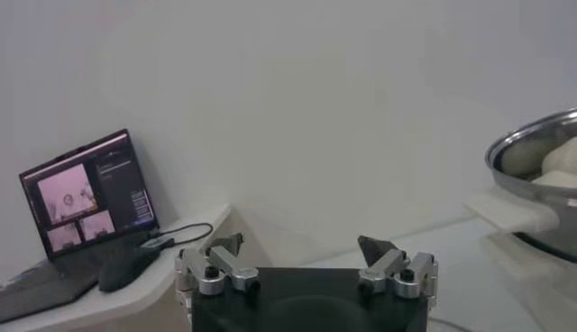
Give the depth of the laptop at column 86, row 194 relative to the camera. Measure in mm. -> around 751mm
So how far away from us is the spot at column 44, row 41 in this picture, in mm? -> around 722mm
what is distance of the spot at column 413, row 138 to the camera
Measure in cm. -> around 63.8cm
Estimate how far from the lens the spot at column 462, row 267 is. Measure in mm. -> around 520mm
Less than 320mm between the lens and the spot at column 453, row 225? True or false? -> false
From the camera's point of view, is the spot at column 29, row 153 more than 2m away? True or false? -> false
